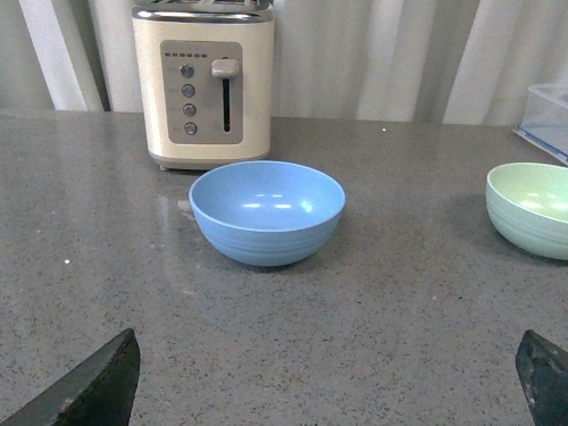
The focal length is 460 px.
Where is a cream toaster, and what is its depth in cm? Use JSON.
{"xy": [205, 46], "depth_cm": 47.0}
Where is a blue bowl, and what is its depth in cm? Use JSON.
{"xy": [265, 213], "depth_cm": 46.0}
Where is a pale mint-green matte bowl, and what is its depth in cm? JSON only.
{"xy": [556, 224], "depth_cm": 38.2}
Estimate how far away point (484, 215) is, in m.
0.500
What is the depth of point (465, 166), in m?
0.624
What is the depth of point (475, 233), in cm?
46.5
